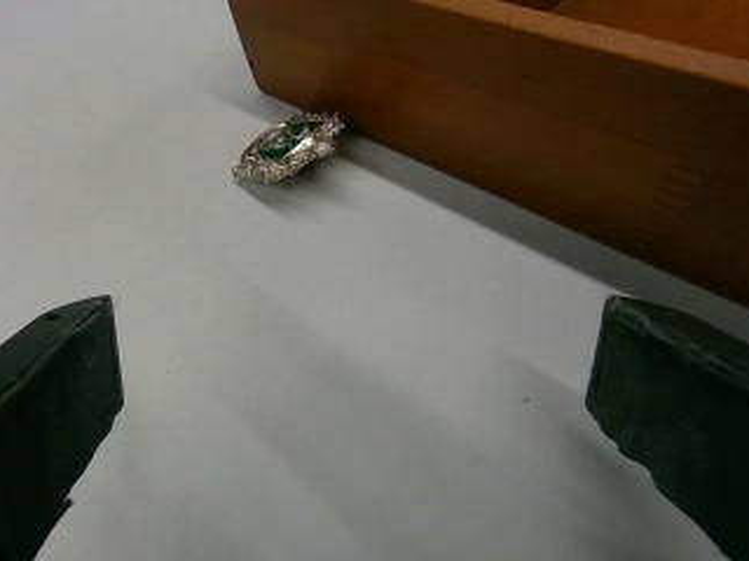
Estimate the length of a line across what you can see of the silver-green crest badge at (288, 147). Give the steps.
Actual size ≈ 3.7 cm
Edges: (234, 175), (341, 121)
Apparent size = √((341 - 234)² + (175 - 121)²) = 120 px
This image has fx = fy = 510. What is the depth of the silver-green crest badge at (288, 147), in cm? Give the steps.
Depth = focal length × actual size / apparent size = 510 × 3.7 / 120 = 15.7 cm
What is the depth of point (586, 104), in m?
0.102
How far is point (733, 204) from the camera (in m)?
0.097
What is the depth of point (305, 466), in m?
0.114
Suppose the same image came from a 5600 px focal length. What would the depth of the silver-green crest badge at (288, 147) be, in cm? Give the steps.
Depth = focal length × actual size / apparent size = 5600 × 3.7 / 120 = 172.7 cm
